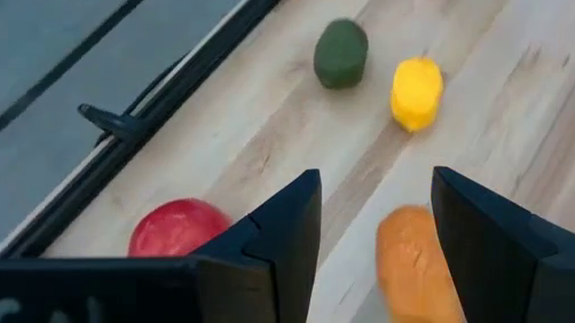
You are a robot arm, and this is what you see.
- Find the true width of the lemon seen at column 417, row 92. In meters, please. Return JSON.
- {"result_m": 0.044}
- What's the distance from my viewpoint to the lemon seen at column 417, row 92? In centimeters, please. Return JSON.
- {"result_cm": 32.3}
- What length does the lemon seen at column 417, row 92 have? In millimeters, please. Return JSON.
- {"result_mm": 68}
